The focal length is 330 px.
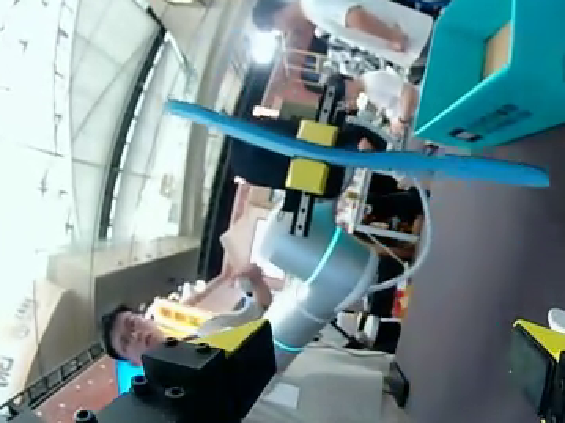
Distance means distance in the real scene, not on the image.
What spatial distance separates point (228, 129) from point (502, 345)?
0.461m

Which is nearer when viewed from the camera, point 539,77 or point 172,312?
point 539,77

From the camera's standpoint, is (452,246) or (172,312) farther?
(172,312)

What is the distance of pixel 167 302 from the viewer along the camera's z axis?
205.03 inches

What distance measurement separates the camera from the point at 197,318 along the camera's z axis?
16.464 ft

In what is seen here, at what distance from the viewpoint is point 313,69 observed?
258.03 inches

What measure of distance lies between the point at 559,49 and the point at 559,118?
103 millimetres

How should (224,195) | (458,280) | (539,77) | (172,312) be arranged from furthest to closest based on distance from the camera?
(224,195) > (172,312) > (458,280) > (539,77)

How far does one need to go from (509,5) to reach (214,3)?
254.69 inches

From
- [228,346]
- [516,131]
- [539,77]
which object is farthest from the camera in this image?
[516,131]

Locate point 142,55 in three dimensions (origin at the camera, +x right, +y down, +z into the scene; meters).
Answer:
(-2.847, -2.751, 5.362)

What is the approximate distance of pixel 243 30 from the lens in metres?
5.903

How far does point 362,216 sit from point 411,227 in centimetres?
44.5

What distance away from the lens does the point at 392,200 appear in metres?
2.608

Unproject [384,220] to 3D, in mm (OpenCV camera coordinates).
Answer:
(859, 81, 2701)

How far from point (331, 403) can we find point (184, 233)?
274.90 inches

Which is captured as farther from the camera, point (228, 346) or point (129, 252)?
point (129, 252)

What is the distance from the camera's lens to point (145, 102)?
18.608ft

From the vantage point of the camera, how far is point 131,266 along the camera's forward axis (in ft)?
19.046

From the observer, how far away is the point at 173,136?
650.6cm

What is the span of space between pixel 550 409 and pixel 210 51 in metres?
6.876

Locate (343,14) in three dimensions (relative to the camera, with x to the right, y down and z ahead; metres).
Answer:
(0.218, -0.895, 1.310)

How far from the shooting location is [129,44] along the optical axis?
4942 mm
